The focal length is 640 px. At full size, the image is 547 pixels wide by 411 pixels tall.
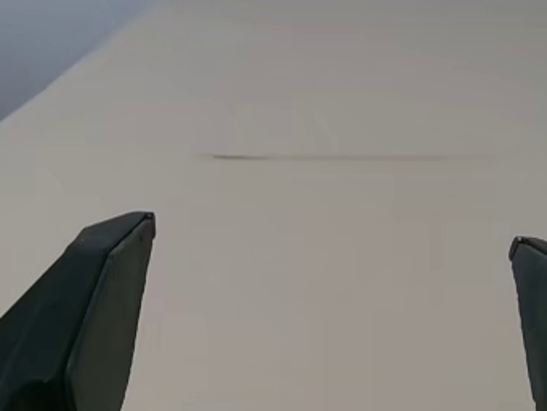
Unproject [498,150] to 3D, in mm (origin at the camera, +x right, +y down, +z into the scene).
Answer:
(133, -33, 373)

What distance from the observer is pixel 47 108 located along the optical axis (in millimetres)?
546

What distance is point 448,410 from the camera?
0.690 ft

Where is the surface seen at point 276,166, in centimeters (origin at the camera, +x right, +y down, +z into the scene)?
(0.2, -2.4, 39.4)

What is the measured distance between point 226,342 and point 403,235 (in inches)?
4.14

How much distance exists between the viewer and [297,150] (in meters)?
0.408

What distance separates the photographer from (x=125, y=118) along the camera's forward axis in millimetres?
502

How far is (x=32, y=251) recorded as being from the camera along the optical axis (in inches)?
13.29

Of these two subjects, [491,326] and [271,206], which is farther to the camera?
[271,206]

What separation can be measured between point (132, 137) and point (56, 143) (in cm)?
5.8

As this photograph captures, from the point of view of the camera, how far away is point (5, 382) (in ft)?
0.247

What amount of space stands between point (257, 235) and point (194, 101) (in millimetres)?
217

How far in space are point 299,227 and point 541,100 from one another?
0.215 metres

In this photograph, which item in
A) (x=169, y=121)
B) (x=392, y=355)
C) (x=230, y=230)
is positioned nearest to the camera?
(x=392, y=355)

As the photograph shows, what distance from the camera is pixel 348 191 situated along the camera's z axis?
0.353m

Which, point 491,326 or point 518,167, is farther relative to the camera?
point 518,167

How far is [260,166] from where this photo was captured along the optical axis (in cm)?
39.7

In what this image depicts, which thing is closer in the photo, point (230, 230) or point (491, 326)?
point (491, 326)

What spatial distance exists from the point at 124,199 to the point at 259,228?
0.093 metres

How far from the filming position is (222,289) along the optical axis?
28.8cm

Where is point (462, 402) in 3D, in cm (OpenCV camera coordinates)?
(6.4, 6.7, 21.3)

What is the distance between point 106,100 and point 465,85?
0.294m

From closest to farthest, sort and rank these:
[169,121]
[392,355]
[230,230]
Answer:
[392,355], [230,230], [169,121]
